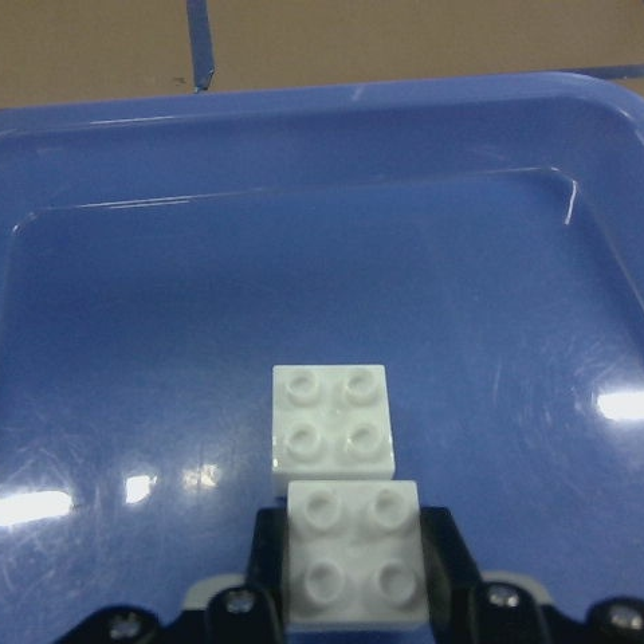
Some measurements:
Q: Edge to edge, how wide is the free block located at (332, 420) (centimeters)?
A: 3.1 cm.
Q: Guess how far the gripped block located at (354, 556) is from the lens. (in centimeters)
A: 14.2 cm.
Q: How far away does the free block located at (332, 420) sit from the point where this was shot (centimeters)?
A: 16.7 cm.
